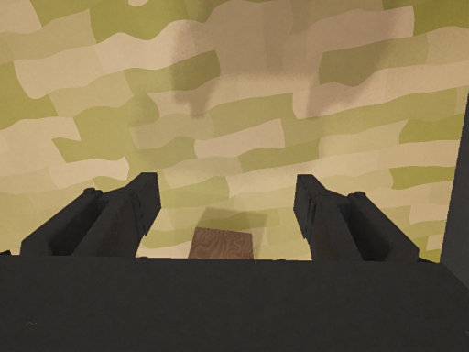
Prompt: Before grasping the spot at 90,154, does the gripper need to go left? Reply YES or NO.
Response: YES.

Prompt: to get to the spot at 188,148, which way does the gripper go and how far on each axis
Use mm. Use signs: + is left and down and forward.
Response: (35, -1, 74)

Prompt: Follow the gripper's pointing line: does it get within 50 millimeters of the spot at 154,54? Reply YES or NO.
Response: NO.

Prompt: Does the TCP fall short of the spot at 90,154 after 100 millimeters along its heading? Reply YES or NO.
Response: NO.

